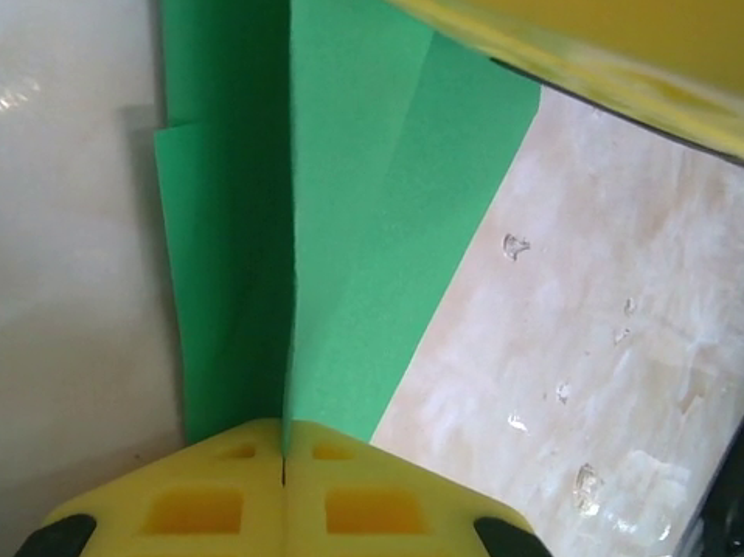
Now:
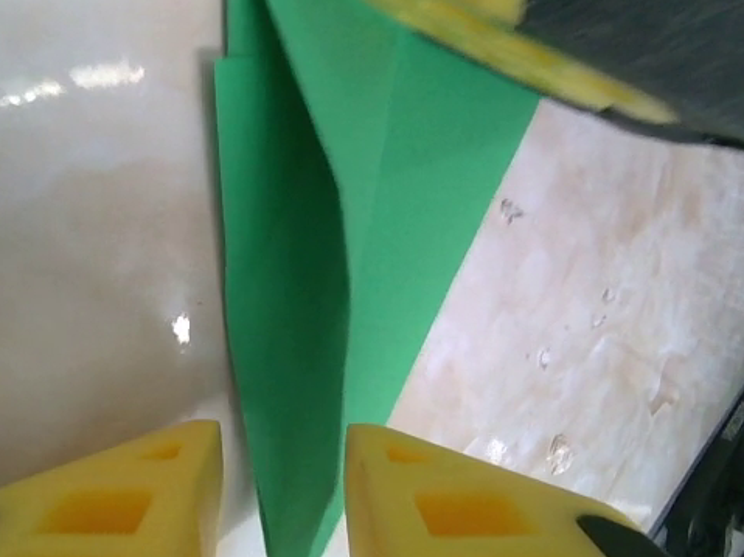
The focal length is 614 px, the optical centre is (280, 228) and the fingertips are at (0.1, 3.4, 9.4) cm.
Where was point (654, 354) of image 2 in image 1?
[682, 351]
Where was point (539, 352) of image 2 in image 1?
[558, 388]
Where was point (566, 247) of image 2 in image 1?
[581, 268]
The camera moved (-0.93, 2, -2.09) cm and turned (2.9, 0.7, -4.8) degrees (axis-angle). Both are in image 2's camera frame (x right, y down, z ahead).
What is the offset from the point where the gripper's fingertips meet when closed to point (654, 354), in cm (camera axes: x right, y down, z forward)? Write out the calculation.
Match in image 1: (682, 351)
Lens distortion: small
Corrected for the turn = (682, 351) rotated by (-2.9, -0.7, 4.8) degrees = (663, 416)
Parallax in y = 416 - 354 = 62 px
Pixels from centre = 416 - 228 = 188 px
Depth = (focal length · move down - pixels from centre · move ahead) / parallax = (614 · 2 - 188 · (-2.09)) / 62 = (1228 - (-392.92)) / 62 = 1620.92 / 62 = 26.1 cm
Right of the camera ≈ 16.1 cm
Down from the camera ≈ 5.4 cm
From the fingertips = (right, down, depth) - fingertips = (16.1, 5.4, 26.1) - (0.1, 3.4, 9.4) = (16.0, 2.0, 16.7) cm
Would closing now pinch that exact spot? no
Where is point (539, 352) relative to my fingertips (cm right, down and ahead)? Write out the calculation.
Match in image 1: (558, 388)
Lens distortion: small
Corrected for the turn = (558, 388) rotated by (-2.9, -0.7, 4.8) degrees = (537, 443)
Parallax in y = 443 - 352 = 91 px
Pixels from centre = 443 - 228 = 215 px
Depth = (focal length · move down - pixels from centre · move ahead) / parallax = (614 · 2 - 215 · (-2.09)) / 91 = (1228 - (-449.35)) / 91 = 1677.35 / 91 = 18.4 cm
Right of the camera = (x - centre x) · depth / focal length = (539 - 280) · 18.4 / 614 = 7.8 cm
Down from the camera = (y - centre y) · depth / focal length = (352 - 228) · 18.4 / 614 = 3.7 cm
From the fingertips = (right, down, depth) - fingertips = (7.8, 3.7, 18.4) - (0.1, 3.4, 9.4) = (7.7, 0.3, 9.0) cm
Would closing now pinch that exact spot? no
